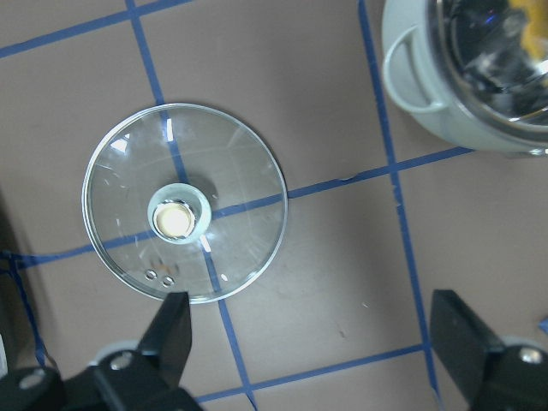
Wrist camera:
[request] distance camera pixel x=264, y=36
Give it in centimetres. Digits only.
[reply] 43.5
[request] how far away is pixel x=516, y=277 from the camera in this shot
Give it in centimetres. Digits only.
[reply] 49.6
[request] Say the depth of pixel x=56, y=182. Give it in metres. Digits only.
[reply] 0.465
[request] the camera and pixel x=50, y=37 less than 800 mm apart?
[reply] yes
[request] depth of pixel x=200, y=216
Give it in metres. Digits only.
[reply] 0.426
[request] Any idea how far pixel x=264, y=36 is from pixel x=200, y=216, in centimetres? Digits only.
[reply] 20.7
